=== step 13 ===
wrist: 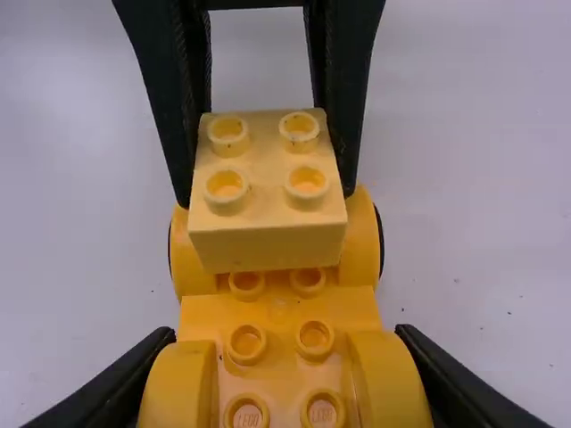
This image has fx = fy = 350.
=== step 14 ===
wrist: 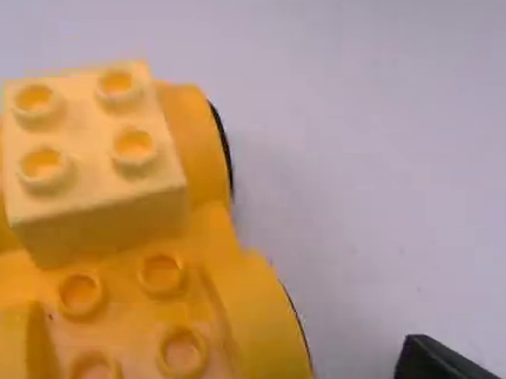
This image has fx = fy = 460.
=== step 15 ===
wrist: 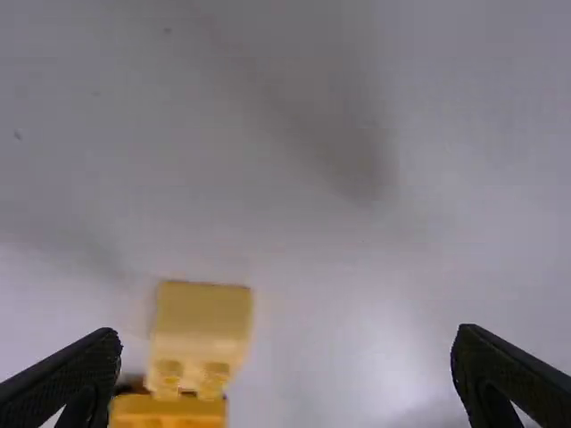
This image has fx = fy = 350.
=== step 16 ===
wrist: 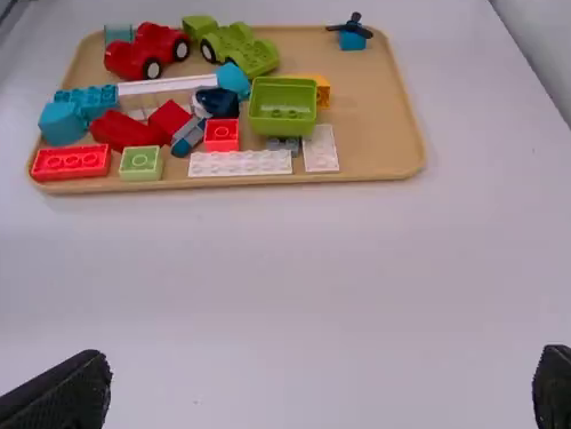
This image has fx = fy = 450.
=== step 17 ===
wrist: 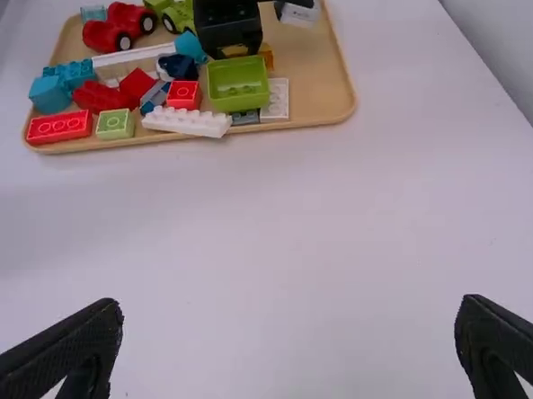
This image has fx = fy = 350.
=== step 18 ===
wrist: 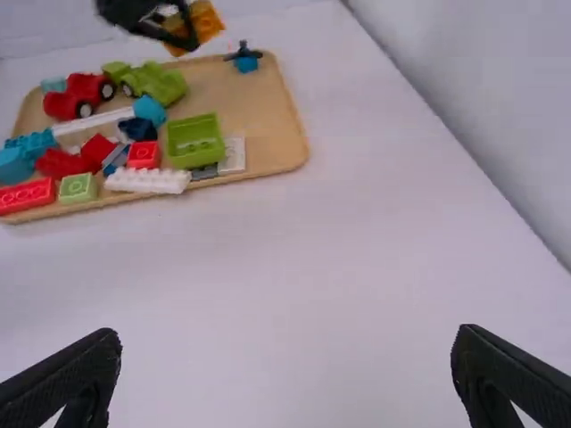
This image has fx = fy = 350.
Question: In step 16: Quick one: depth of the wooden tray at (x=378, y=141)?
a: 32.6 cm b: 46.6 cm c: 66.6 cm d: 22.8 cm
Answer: b

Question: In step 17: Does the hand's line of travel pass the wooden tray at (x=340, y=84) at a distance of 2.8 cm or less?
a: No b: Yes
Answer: a

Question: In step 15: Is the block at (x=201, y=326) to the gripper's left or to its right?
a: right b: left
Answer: b

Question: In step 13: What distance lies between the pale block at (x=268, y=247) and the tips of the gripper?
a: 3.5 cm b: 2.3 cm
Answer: a

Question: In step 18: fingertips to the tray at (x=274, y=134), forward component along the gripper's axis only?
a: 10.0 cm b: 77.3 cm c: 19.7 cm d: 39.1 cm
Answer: d

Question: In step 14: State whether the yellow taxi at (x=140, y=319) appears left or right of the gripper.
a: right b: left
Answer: b

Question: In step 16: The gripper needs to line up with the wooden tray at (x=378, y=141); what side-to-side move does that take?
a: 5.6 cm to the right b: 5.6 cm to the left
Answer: a

